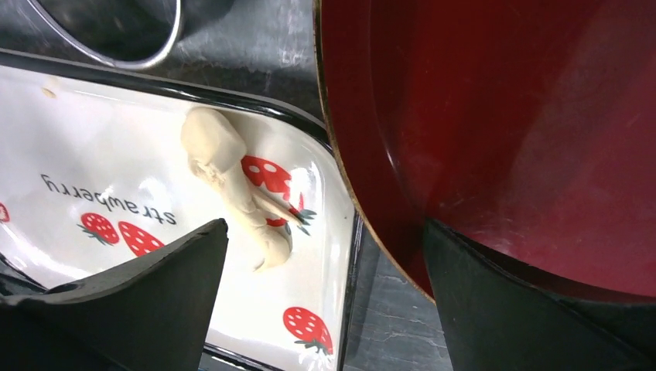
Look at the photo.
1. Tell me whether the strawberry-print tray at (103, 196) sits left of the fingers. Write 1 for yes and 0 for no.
1
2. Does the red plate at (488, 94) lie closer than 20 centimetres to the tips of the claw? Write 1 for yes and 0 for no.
1
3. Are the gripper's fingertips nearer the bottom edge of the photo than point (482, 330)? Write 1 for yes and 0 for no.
0
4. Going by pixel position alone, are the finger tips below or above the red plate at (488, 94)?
below
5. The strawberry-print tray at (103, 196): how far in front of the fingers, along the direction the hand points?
~5.4 centimetres
